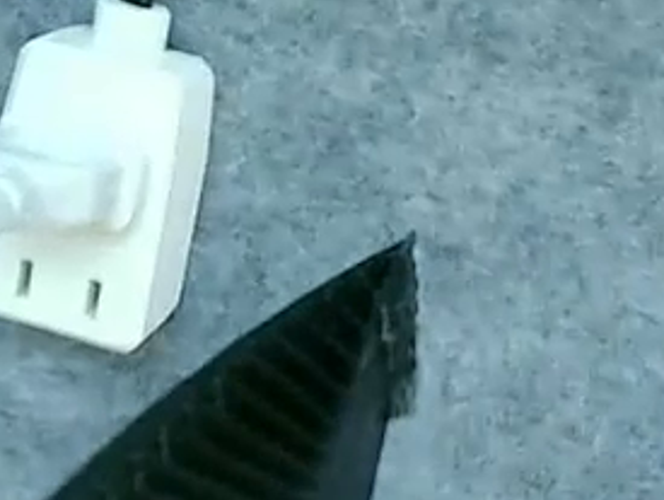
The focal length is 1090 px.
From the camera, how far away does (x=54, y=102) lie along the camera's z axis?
19.7 centimetres

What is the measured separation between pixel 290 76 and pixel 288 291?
0.04 m

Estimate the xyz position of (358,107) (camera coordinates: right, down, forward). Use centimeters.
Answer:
(0.5, -2.5, 19.4)

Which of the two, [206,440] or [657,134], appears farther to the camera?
[657,134]

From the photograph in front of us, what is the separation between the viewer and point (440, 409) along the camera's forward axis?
20.9cm

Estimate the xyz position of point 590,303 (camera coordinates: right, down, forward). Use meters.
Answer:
(0.046, 0.010, 0.195)

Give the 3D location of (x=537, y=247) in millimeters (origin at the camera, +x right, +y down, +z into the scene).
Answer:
(37, 0, 194)

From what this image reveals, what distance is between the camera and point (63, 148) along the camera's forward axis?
0.20 m

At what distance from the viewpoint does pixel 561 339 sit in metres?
0.20

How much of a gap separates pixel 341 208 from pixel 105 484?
0.11 metres

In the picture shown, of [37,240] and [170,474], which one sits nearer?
[170,474]

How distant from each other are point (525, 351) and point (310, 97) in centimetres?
6.1

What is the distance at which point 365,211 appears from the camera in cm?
20.0

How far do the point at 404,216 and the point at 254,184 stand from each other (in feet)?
0.09

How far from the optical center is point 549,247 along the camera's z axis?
0.634 ft

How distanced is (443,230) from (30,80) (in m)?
0.08

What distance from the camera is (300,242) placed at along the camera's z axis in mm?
206

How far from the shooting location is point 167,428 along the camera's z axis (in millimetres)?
104

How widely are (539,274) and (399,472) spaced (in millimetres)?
49

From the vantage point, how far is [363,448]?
4.61 inches

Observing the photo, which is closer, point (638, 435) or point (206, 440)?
point (206, 440)
